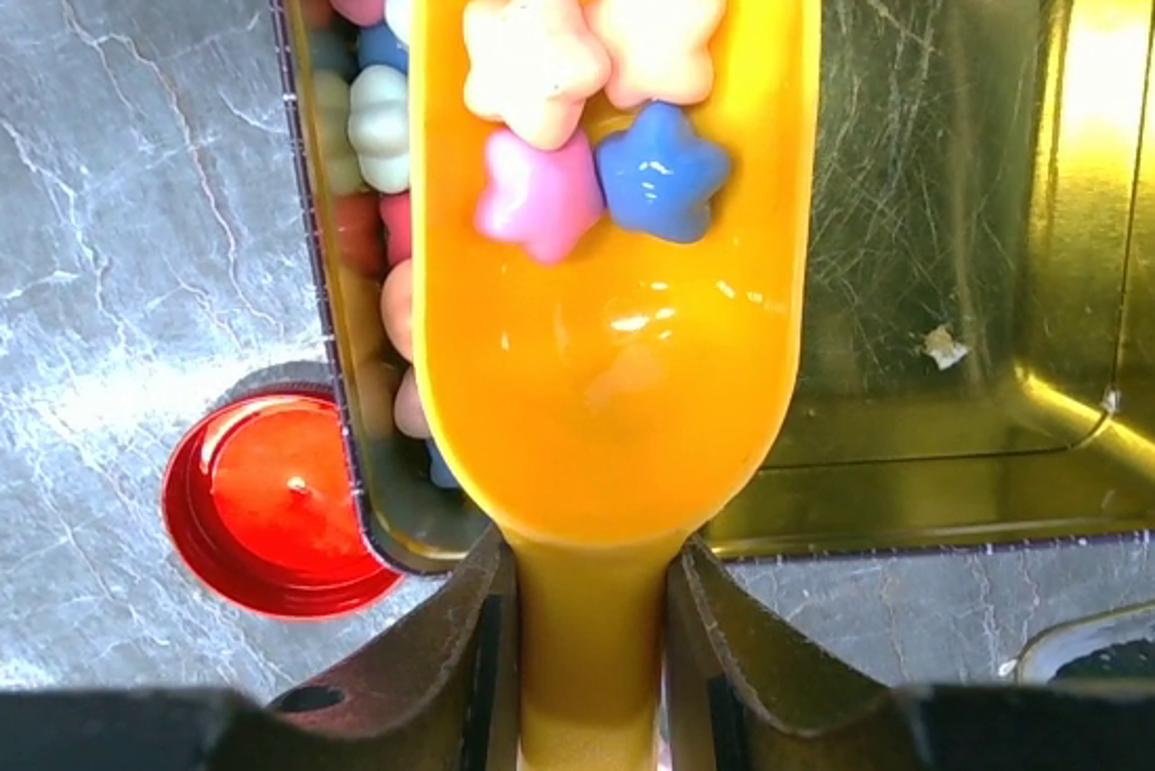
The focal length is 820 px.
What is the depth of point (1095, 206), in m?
0.198
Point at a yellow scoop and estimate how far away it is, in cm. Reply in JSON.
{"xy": [607, 389], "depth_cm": 13.3}
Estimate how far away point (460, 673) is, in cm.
8.3
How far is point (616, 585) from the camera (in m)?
0.119
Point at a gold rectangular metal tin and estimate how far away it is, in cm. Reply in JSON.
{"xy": [1053, 143], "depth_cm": 20.0}
